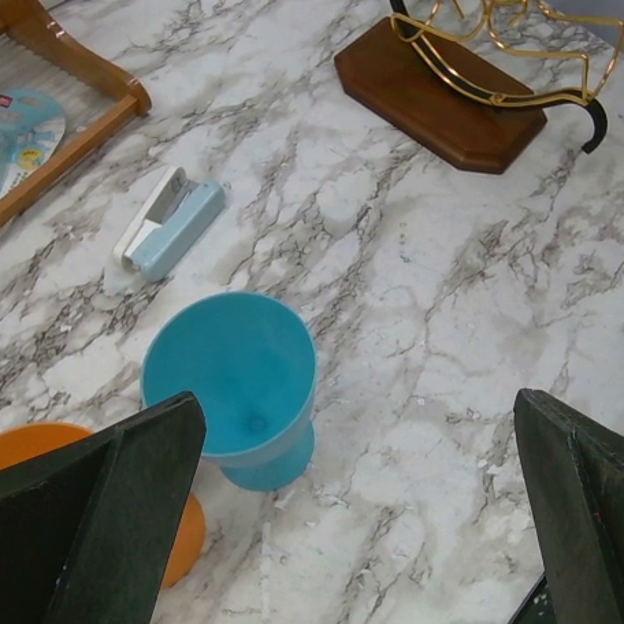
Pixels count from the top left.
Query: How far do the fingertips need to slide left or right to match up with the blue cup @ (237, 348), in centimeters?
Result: 7.4 cm to the left
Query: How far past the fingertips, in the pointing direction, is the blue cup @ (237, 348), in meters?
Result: 0.106 m
